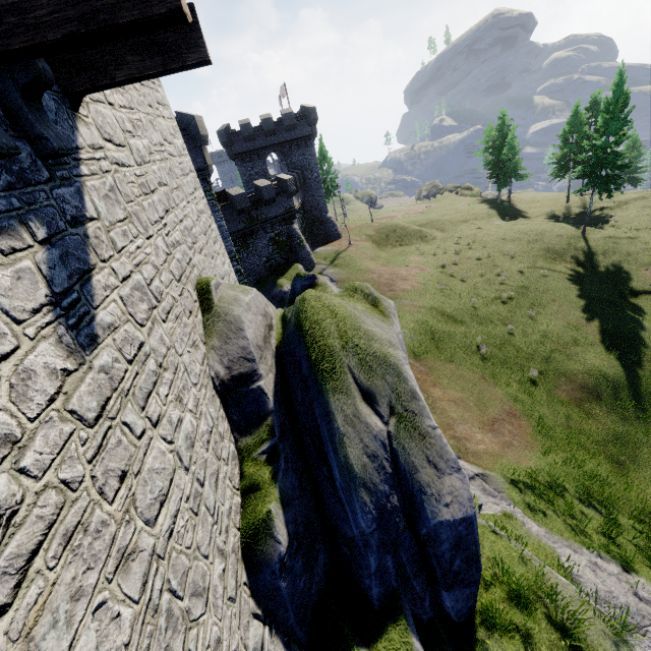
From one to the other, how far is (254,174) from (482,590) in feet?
142

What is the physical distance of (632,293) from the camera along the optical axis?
28.6m

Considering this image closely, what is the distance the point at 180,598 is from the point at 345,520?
337 centimetres

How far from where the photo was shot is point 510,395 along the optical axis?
2041 cm

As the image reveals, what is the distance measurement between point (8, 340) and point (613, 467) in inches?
1006

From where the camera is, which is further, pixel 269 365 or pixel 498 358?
pixel 498 358

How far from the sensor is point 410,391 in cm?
723

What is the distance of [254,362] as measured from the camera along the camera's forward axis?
22.7 feet

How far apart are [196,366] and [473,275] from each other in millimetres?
32182

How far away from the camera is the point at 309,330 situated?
6.96 meters

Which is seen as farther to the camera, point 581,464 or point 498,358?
point 498,358

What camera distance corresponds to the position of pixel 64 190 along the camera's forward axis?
11.1ft

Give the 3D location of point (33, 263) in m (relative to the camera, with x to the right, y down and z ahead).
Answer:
(-2.42, -0.51, 2.70)

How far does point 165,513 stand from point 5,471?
1894mm

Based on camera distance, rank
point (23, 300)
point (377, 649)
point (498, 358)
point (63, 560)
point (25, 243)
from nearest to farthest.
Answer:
point (63, 560), point (23, 300), point (25, 243), point (377, 649), point (498, 358)

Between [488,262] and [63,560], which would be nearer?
[63,560]

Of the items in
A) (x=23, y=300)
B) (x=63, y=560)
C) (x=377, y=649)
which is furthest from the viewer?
(x=377, y=649)

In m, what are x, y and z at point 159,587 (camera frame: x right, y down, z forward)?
(-1.58, 2.48, 3.09)

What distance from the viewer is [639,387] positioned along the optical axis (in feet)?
70.3

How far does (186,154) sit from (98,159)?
20.1ft

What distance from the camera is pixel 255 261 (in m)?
34.2

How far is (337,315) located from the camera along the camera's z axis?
754 cm

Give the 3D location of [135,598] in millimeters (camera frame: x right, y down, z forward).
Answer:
(-1610, 2317, 2762)
